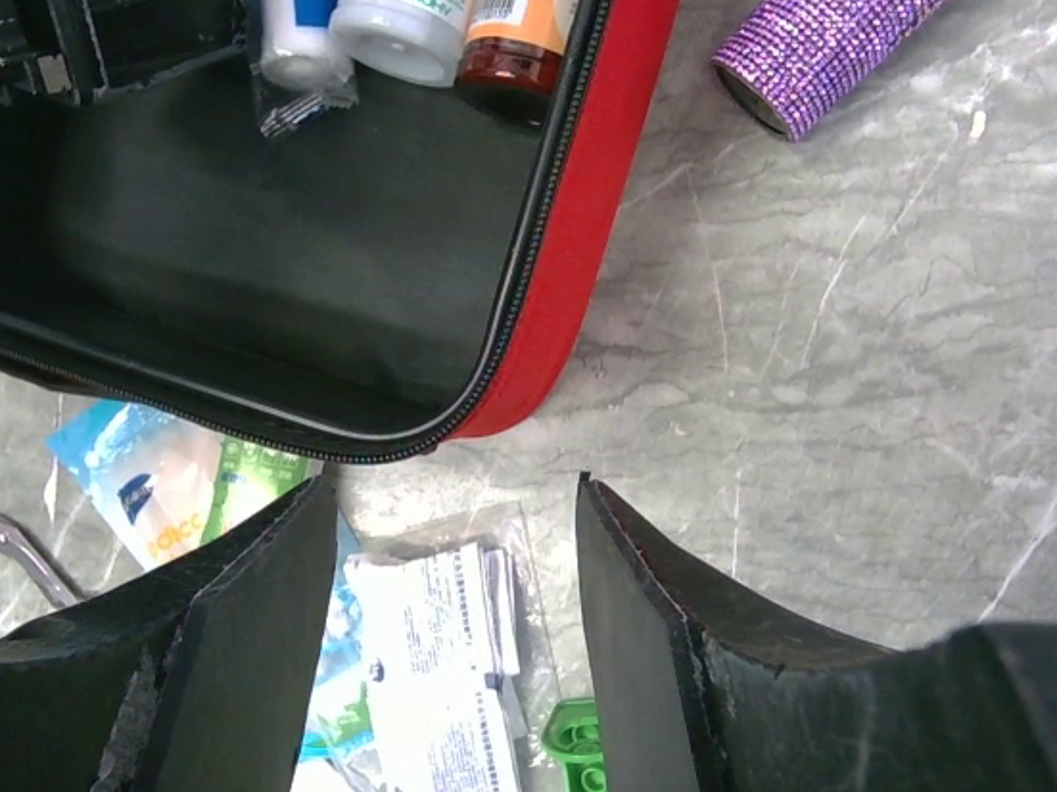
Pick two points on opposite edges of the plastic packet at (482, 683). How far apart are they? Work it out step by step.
Actual size ≈ 6.6 cm
Opposite edges: (368, 685), (556, 682)
Size in the image = √((556 - 368)² + (685 - 682)²) = 188 px
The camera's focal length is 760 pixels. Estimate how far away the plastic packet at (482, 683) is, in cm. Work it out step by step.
Depth = focal length · actual size / size in the image = 760 · 6.6 / 188 = 26.7 cm
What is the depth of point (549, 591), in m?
0.264
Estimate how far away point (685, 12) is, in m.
0.246
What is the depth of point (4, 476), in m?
0.339
